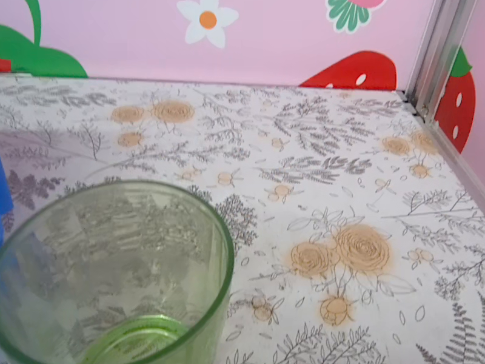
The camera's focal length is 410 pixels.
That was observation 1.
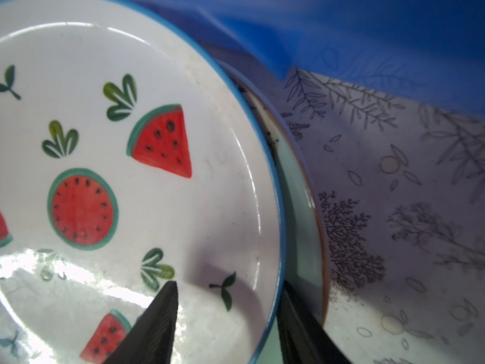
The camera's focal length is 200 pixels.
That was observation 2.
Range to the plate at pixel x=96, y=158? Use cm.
around 10.0 cm
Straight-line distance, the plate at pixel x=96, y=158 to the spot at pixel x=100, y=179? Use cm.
around 1.0 cm
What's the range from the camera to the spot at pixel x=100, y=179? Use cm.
around 10.1 cm
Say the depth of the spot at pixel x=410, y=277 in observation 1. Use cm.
around 27.2 cm
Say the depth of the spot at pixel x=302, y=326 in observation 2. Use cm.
around 6.9 cm
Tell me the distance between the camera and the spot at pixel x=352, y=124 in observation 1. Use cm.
around 41.1 cm
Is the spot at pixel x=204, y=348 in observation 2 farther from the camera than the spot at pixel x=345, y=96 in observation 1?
nope
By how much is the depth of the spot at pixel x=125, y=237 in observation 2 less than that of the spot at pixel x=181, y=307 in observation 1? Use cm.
13.3 cm
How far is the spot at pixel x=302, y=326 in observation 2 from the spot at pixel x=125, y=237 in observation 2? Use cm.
around 9.0 cm
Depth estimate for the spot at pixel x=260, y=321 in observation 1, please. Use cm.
around 24.5 cm
